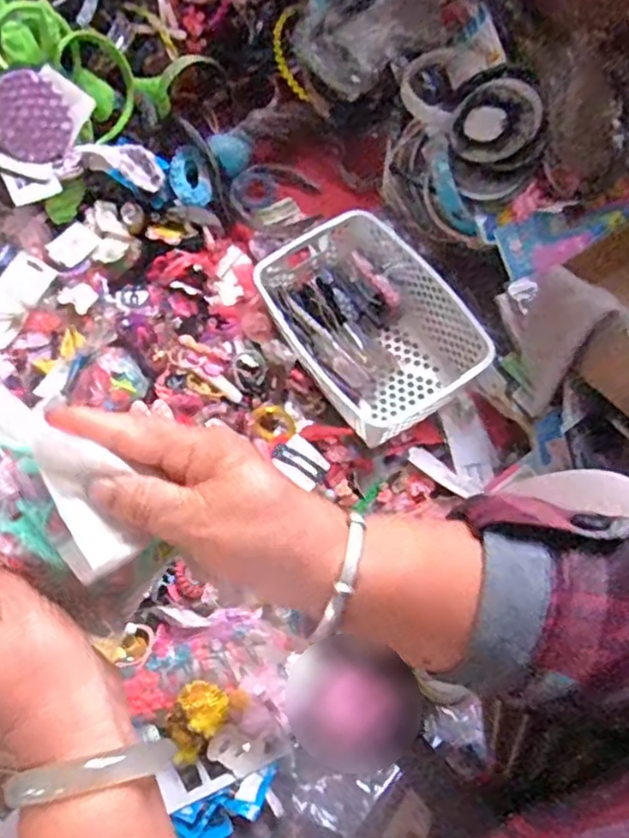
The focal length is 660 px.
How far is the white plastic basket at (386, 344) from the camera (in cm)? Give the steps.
Endpoints: (302, 233), (439, 410)
Physical span ≈ 30.0 cm
Apparent span = √((439 − 302)² + (410 − 233)²) = 224 px
Distance = focal length × physical span ÷ apparent span = 660 × 30.0 ÷ 224 = 88.4 cm
